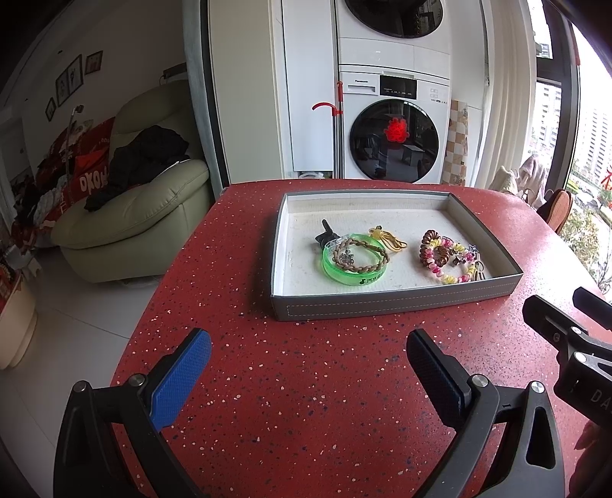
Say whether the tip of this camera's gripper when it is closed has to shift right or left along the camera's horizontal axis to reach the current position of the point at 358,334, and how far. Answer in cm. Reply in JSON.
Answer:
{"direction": "right", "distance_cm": 4.5}

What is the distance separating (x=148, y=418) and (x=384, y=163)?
133.8 centimetres

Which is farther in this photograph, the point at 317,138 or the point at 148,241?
the point at 317,138

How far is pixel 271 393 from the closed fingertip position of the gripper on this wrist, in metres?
0.085

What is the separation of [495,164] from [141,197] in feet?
5.433

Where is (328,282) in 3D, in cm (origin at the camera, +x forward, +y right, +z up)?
(25.4, 2.1, -2.2)

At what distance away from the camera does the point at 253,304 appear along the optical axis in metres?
0.240

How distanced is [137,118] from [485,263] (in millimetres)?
1748

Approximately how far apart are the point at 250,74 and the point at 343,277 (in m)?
0.909

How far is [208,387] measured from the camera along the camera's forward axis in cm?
17.0

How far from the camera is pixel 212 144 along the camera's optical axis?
90.4cm

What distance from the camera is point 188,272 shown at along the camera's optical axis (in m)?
0.286

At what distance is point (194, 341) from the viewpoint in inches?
3.52

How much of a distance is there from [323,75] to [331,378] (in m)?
1.257

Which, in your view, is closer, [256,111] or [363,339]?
[363,339]

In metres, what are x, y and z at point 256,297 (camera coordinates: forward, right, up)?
(0.249, -0.057, -0.038)

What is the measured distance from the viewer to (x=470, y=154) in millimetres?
1121

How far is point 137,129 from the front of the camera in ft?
3.308

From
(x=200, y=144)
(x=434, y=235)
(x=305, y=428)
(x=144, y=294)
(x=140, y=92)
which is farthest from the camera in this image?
(x=140, y=92)

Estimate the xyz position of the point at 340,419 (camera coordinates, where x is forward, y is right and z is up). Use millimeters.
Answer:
(148, 24, -118)

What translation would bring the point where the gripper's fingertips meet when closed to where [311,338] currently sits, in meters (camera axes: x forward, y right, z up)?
(0.076, 0.003, -0.034)

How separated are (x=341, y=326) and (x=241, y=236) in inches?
8.20

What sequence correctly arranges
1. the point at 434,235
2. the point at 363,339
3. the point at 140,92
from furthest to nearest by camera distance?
the point at 140,92 → the point at 434,235 → the point at 363,339

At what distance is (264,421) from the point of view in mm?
149

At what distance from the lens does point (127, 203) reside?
2.401ft

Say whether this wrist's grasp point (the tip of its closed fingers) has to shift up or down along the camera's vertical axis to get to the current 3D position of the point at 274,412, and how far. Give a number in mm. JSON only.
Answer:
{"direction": "down", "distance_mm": 81}

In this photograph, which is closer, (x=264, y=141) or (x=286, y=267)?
(x=286, y=267)
